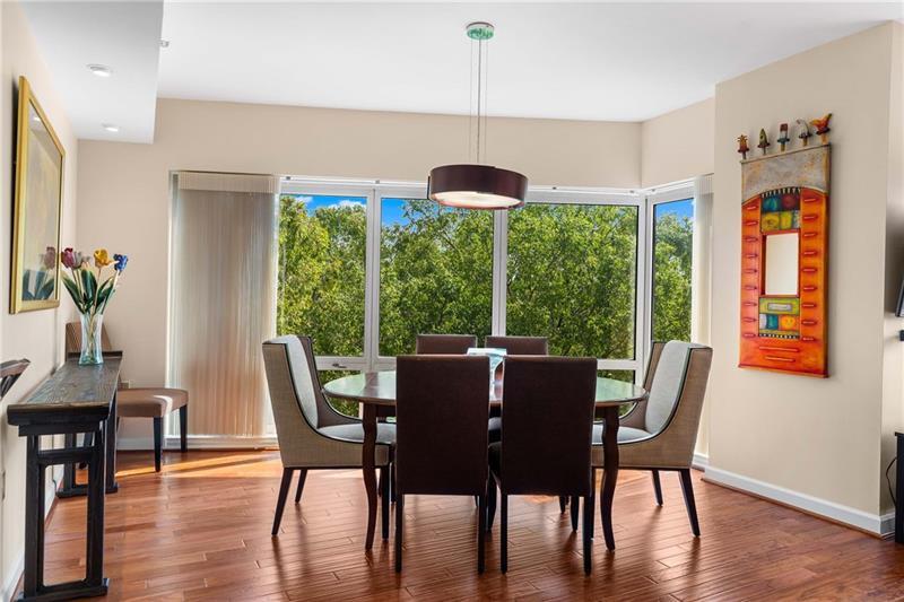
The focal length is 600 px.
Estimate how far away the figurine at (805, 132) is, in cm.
369.0
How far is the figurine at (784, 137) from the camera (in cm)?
370.0
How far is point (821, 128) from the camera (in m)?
3.562
